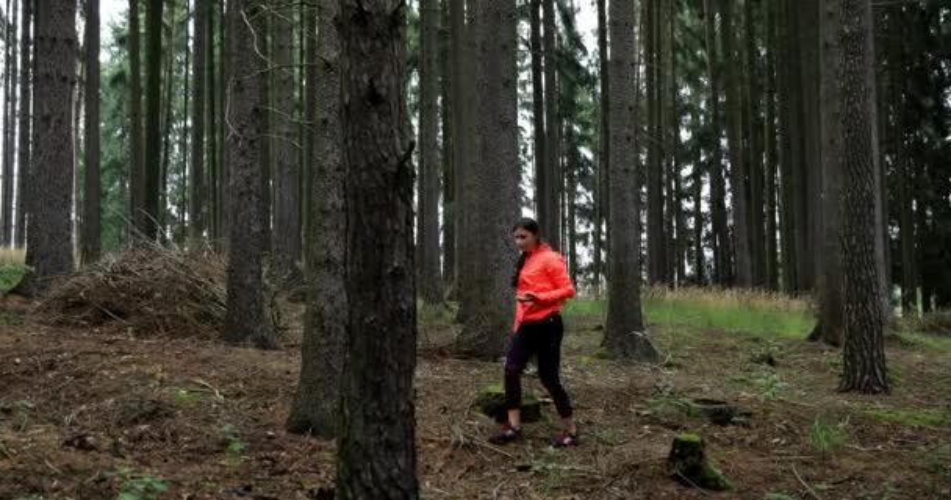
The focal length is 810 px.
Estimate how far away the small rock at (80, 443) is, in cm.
517.4
